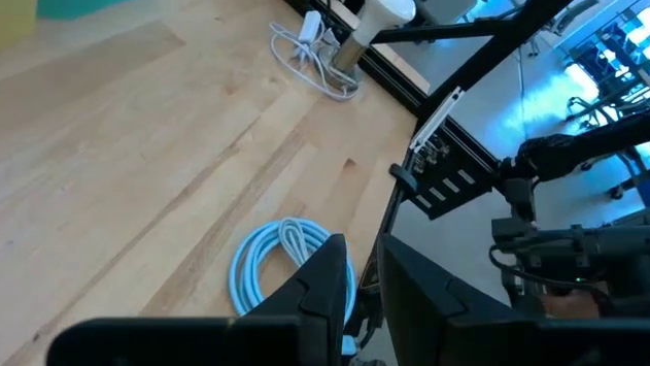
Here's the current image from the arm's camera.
**Question:** Depth estimate for the spot at (80, 195), please. In cm, please.
**Answer:** 29.8 cm

**Question:** Please determine how far apart the spot at (288, 48) and the spot at (476, 113) are. In cm, please.
**Answer:** 287.8 cm

**Question:** Which is the closer of the two, the spot at (200, 194) or the spot at (476, 113)?
**Answer:** The spot at (200, 194)

**Question:** The spot at (26, 303) and the spot at (102, 29): distance (cm)?
**Answer:** 31.6 cm

**Question:** Which sits closer to the camera, the spot at (288, 48) or the spot at (26, 303), in this frame?
**Answer:** The spot at (26, 303)

